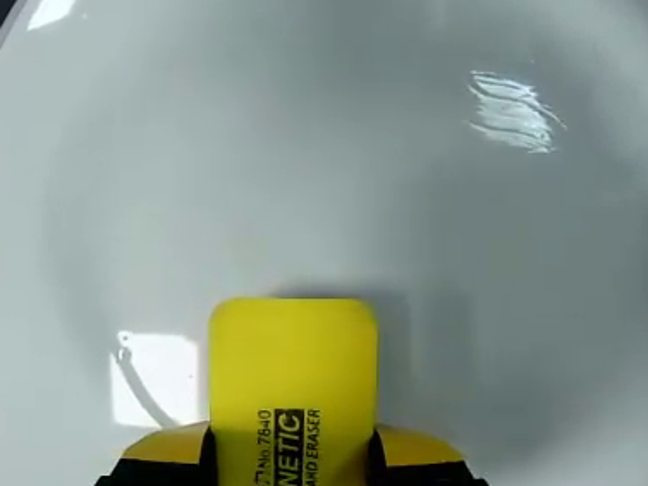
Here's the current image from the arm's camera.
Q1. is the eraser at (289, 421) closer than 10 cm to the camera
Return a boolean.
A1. True

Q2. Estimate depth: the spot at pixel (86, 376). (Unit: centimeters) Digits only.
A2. 11.8

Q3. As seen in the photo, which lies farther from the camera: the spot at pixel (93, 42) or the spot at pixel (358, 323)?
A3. spot at pixel (93, 42)

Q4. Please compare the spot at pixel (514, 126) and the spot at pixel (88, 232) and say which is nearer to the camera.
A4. spot at pixel (88, 232)

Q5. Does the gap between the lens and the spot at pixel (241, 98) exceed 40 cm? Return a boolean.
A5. False

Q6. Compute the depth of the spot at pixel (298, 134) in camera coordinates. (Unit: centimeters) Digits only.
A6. 14.6

